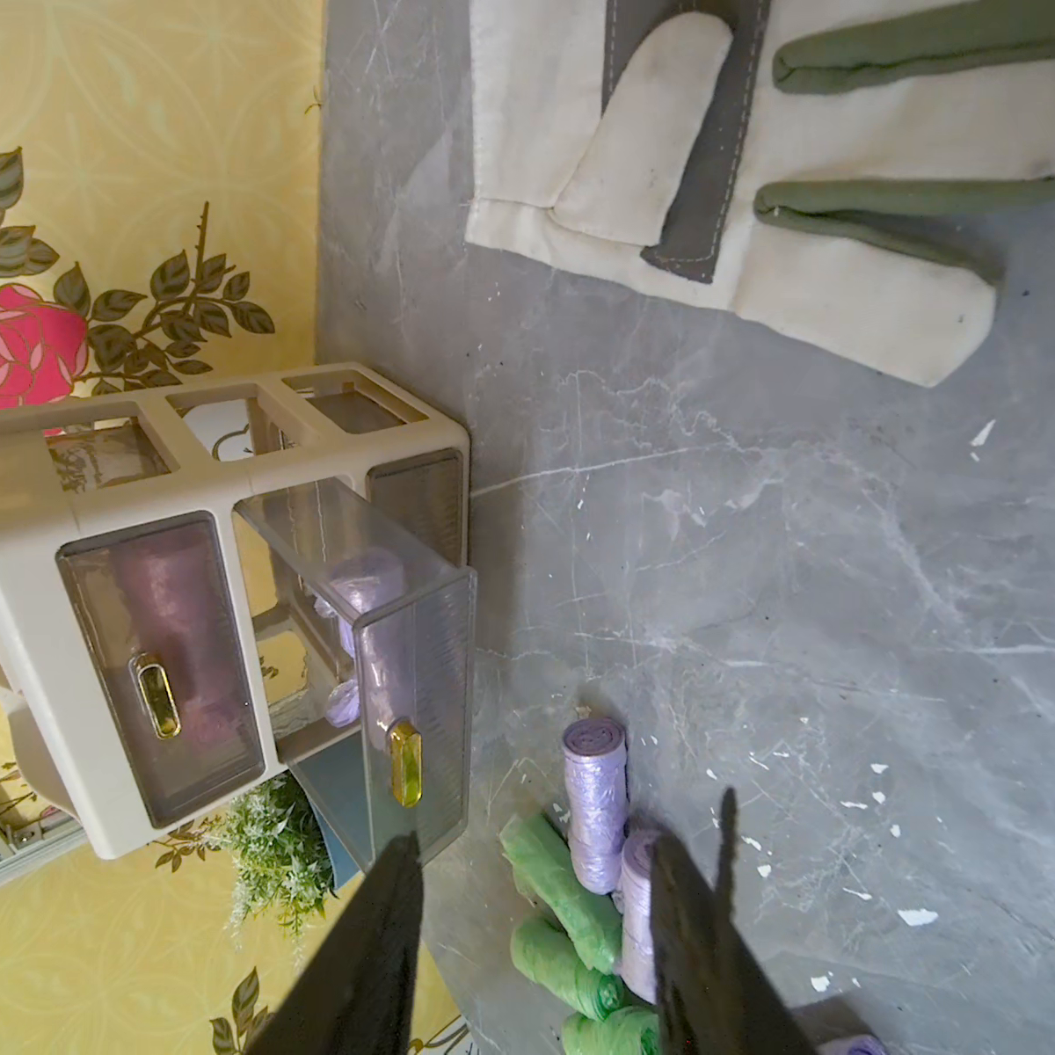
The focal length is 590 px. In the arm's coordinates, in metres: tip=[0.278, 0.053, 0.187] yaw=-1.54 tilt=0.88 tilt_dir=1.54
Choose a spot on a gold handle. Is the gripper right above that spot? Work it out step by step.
Gold handle: at (147, 668)
Spot straight below the gripper: (943, 545)
Gap right in the picture ≈ -0.275 m
Gap up in the picture ≈ -0.107 m
Picture right, in the arm's axes = (cos(yaw), sin(yaw)) = (cos(-1.54), sin(-1.54)) = (0.031, -1.000)
Picture up, in the arm's axes = (-sin(yaw), cos(yaw)) = (1.000, 0.031)
Move = gap right × picture right + gap up × picture up = -0.275 × (0.031, -1.000) + (-0.107) × (1.000, 0.031) = (-0.116, 0.272) m
Target = tip + move = (0.278, 0.053) + (-0.116, 0.272) = (0.162, 0.325) m
Length of the move = √((-0.116)² + 0.272²) = 0.296 m
Lined up (within 0.02 m)? 0.296 ≥ 0.02, so no
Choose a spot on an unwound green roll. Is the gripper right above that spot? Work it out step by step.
Unwound green roll: at (545, 957)
Spot straight below the gripper: (943, 545)
Gap right in the picture ≈ -0.164 m
Gap up in the picture ≈ -0.380 m
Picture right, in the arm's axes = (cos(yaw), sin(yaw)) = (cos(-1.54), sin(-1.54)) = (0.031, -1.000)
Picture up, in the arm's axes = (-sin(yaw), cos(yaw)) = (1.000, 0.031)
Move = gap right × picture right + gap up × picture up = -0.164 × (0.031, -1.000) + (-0.380) × (1.000, 0.031) = (-0.385, 0.152) m
Target = tip + move = (0.278, 0.053) + (-0.385, 0.152) = (-0.107, 0.205) m
Length of the move = √((-0.385)² + 0.152²) = 0.414 m
Lined up (within 0.02 m)? 0.414 ≥ 0.02, so no
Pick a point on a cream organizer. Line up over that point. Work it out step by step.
Cream organizer: at (182, 547)
Spot straight below the gripper: (943, 545)
Gap right in the picture ≈ -0.271 m
Gap up in the picture ≈ -0.046 m
Picture right, in the arm's axes = (cos(yaw), sin(yaw)) = (cos(-1.54), sin(-1.54)) = (0.031, -1.000)
Picture up, in the arm's axes = (-sin(yaw), cos(yaw)) = (1.000, 0.031)
Move = gap right × picture right + gap up × picture up = -0.271 × (0.031, -1.000) + (-0.046) × (1.000, 0.031) = (-0.054, 0.270) m
Target = tip + move = (0.278, 0.053) + (-0.054, 0.270) = (0.224, 0.323) m
Length of the move = √((-0.054)² + 0.270²) = 0.275 m
Already lined up (within 0.02 m)? 0.275 ≥ 0.02, so no
